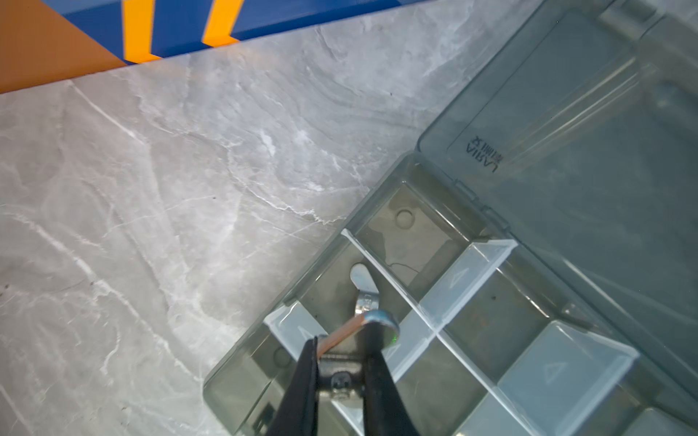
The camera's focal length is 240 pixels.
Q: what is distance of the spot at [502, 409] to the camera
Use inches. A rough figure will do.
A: 6 inches.
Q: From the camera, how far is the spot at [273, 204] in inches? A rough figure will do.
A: 8 inches.
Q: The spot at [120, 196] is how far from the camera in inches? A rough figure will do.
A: 9 inches.
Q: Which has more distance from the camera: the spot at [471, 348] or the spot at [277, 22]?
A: The spot at [277, 22].
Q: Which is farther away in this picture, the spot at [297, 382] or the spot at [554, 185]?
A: The spot at [554, 185].
